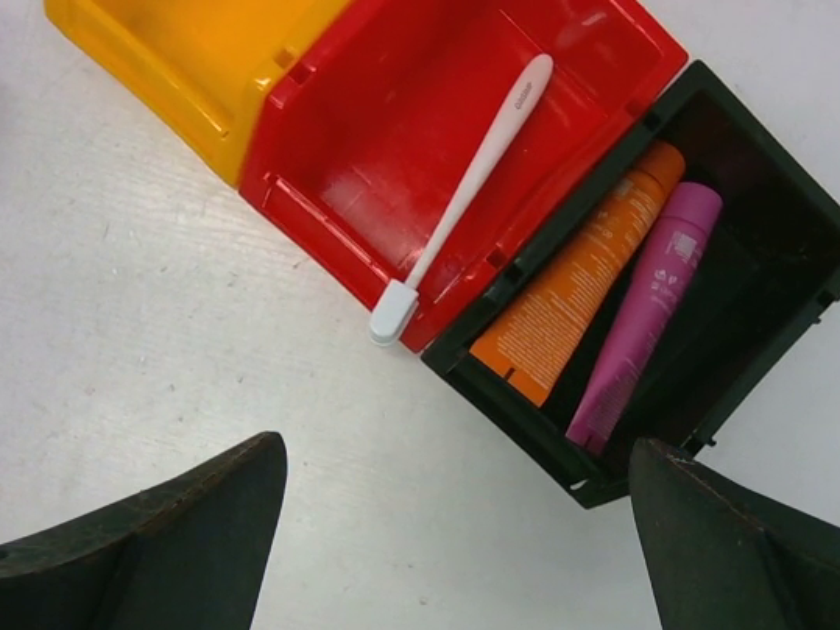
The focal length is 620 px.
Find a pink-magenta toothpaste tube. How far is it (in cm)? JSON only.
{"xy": [680, 234], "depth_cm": 31.3}
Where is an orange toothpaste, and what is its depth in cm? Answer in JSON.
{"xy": [530, 342], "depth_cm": 30.0}
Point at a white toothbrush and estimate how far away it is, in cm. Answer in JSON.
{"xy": [396, 307], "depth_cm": 27.3}
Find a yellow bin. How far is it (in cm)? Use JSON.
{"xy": [201, 61], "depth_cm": 32.0}
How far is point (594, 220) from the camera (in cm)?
30.4
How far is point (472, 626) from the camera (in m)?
0.354
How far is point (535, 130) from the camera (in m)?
0.333
